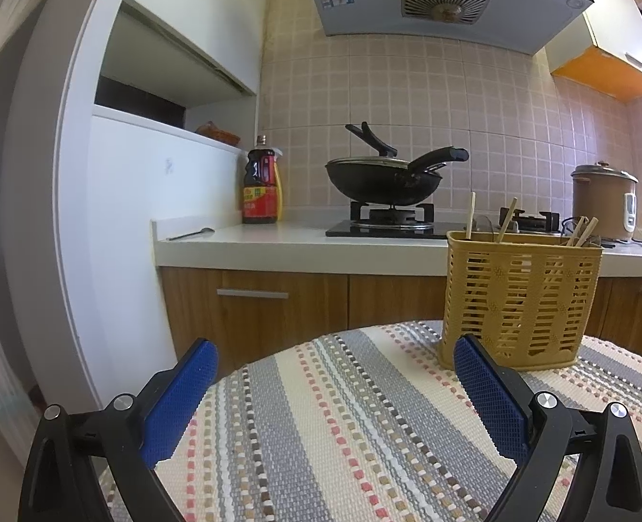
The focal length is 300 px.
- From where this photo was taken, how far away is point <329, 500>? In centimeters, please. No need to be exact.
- Roughly 15cm from the viewpoint.
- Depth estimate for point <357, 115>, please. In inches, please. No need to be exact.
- Looks like 39in.
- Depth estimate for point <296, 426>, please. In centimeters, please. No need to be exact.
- Its depth is about 23cm.
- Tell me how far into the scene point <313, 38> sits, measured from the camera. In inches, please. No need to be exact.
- 37in.
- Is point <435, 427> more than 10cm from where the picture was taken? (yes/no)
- Yes.
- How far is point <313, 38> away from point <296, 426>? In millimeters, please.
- Somewhere around 1249mm.
